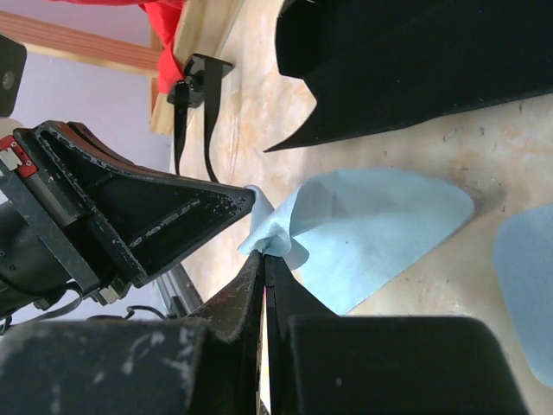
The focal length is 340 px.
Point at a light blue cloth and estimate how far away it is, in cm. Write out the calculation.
Pixel: (354, 226)
Edges: (345, 169), (370, 295)
Apparent size = sqrt((370 - 345)^2 + (295 - 169)^2) = 128 px
Real size: about 6.5 cm
Depth = focal length * real size / apparent size = 340 * 6.5 / 128 = 17.3 cm
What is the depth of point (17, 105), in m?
0.551
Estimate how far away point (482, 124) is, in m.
0.126
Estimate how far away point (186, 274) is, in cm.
51.2
